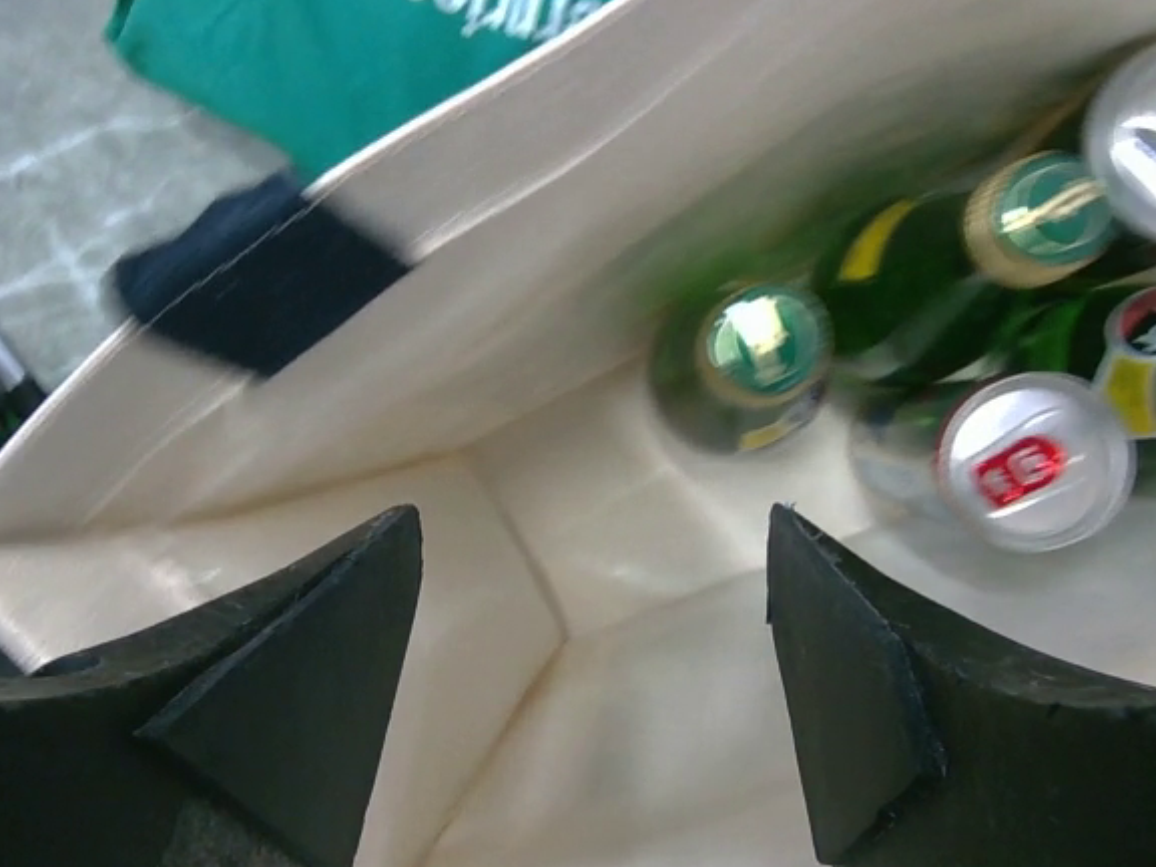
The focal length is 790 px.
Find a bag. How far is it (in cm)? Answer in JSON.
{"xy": [591, 747], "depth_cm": 24.9}
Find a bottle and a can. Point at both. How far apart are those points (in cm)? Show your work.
Bottle: at (926, 275), depth ≈ 22.8 cm
Can: at (1024, 456), depth ≈ 22.6 cm
Gap in the image plane ≈ 5.9 cm
Depth gap = 22.8 - 22.6 = 0.2 cm
Straight-line distance = √(gap in the image plane² + depth gap²) = √(5.9² + 0.2²) = 5.9 cm
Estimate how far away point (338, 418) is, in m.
0.179
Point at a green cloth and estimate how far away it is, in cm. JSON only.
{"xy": [318, 49], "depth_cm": 32.9}
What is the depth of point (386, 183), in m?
0.123
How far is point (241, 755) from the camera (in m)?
0.081
